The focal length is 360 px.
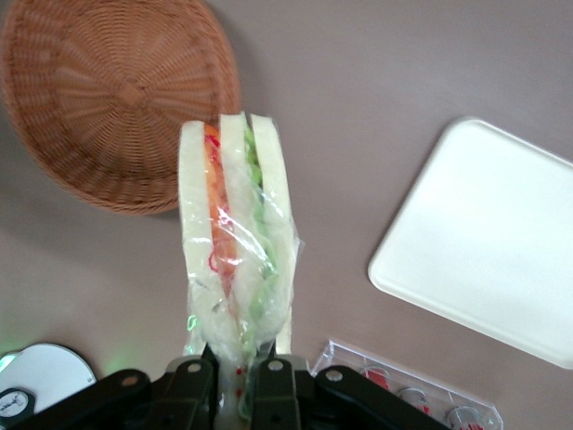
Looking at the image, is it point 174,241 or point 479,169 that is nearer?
point 479,169

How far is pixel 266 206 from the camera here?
0.144m

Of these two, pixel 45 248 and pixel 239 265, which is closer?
pixel 239 265

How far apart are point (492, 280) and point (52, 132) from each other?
646mm

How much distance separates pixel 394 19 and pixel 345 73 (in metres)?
0.081

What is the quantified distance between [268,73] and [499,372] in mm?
578

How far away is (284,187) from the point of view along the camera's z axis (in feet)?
0.486

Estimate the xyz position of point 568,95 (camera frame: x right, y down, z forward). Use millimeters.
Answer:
(344, -146, 436)

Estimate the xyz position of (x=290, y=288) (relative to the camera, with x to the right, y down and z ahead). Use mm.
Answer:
(1, 29, 140)

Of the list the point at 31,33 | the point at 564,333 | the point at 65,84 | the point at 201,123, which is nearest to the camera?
the point at 201,123

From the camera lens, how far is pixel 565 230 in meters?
0.488

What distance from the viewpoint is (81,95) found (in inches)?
18.49

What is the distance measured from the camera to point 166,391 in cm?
10.3

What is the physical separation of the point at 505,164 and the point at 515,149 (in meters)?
0.023

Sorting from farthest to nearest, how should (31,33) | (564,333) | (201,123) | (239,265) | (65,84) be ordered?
(564,333) > (65,84) > (31,33) > (201,123) > (239,265)

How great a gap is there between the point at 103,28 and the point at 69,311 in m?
0.445

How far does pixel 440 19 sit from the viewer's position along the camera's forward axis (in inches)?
16.62

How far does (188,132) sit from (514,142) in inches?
17.90

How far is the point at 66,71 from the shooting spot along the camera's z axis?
0.461 m

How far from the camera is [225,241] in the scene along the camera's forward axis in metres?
0.137

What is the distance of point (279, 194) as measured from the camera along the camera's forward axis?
0.481 feet

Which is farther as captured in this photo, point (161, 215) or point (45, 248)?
point (45, 248)

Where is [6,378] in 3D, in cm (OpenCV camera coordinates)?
(-45.1, 26.3, 57.9)
